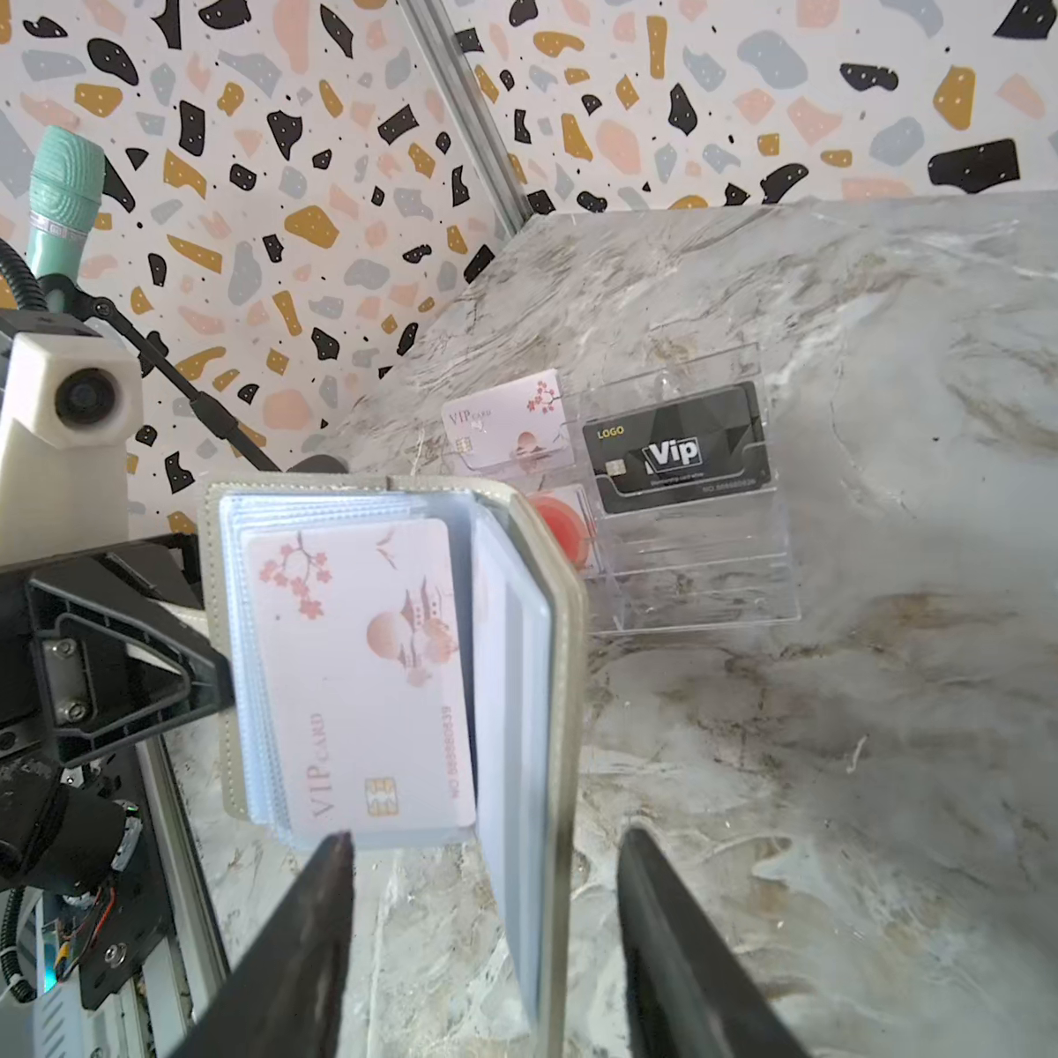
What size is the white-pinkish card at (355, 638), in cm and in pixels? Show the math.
Physical size ≈ 8.6 cm
Opposite edges: (344, 525), (374, 832)
Size in pixels = √((374 - 344)² + (832 - 525)²) = 308 px
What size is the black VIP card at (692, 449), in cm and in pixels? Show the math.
Physical size ≈ 9.2 cm
Opposite edges: (595, 474), (762, 432)
Size in pixels = √((762 - 595)² + (474 - 432)²) = 172 px
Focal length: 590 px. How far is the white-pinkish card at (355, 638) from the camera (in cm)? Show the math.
Depth = focal length · physical size / size in pixels = 590 · 8.6 / 308 = 16.5 cm
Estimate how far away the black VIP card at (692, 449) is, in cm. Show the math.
Depth = focal length · physical size / size in pixels = 590 · 9.2 / 172 = 31.6 cm
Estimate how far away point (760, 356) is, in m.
0.44
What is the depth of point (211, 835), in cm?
43.6
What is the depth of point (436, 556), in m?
0.16
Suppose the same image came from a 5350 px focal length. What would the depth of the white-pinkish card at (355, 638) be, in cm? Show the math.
Depth = focal length · physical size / size in pixels = 5350 · 8.6 / 308 = 149.4 cm
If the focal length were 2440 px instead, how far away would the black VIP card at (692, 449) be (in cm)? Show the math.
Depth = focal length · physical size / size in pixels = 2440 · 9.2 / 172 = 130.5 cm
